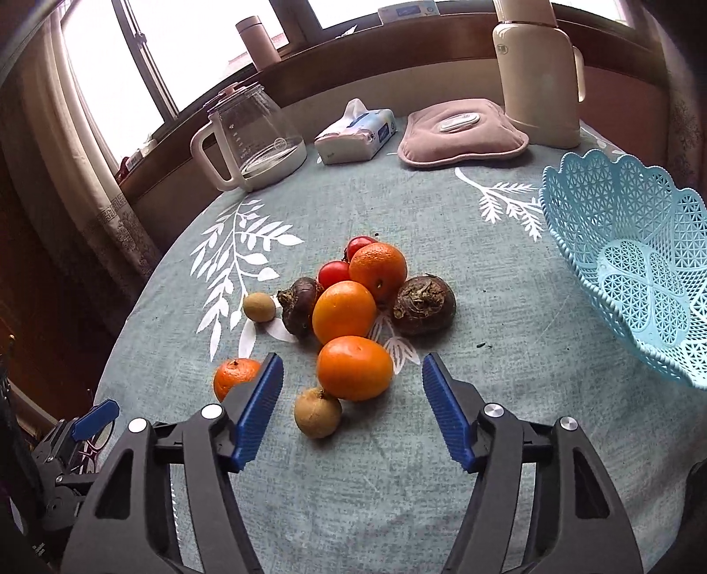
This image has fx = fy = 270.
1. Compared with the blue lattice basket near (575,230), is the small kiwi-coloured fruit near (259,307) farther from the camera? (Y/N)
Y
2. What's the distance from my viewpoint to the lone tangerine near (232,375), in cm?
15.2 cm
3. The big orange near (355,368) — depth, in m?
0.132 m
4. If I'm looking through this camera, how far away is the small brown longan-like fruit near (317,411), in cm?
13.1 cm
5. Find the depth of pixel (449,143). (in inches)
10.9 in
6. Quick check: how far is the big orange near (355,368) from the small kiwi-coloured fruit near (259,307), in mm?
113 mm
